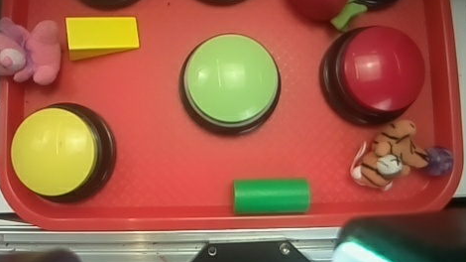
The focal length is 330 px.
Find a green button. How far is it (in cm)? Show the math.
Location: (230, 82)
Edges: (230, 34), (230, 134)
Size in pixels = 134 - 34 = 100 px
Real size ≈ 8.2 cm
Distance = focal length × real size / size in pixels = 330 × 8.2 / 100 = 27.1 cm
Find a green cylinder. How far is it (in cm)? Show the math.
Location: (272, 196)
Edges: (233, 196), (310, 196)
Size in pixels = 310 - 233 = 77 px
Real size ≈ 6.2 cm
Distance = focal length × real size / size in pixels = 330 × 6.2 / 77 = 26.6 cm
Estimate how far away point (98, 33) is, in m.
0.28
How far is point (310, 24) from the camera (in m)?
0.30
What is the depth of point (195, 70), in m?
0.27
